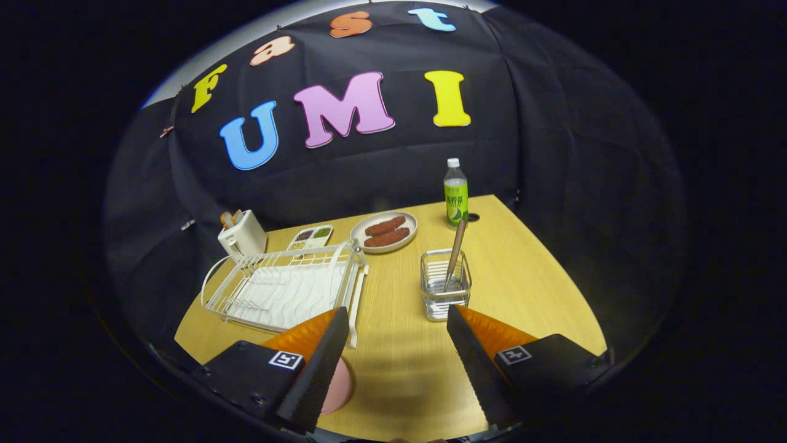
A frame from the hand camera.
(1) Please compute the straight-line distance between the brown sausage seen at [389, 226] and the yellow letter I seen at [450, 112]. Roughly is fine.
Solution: Straight line: 560 millimetres.
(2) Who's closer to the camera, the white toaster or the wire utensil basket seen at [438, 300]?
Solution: The wire utensil basket is closer to the camera.
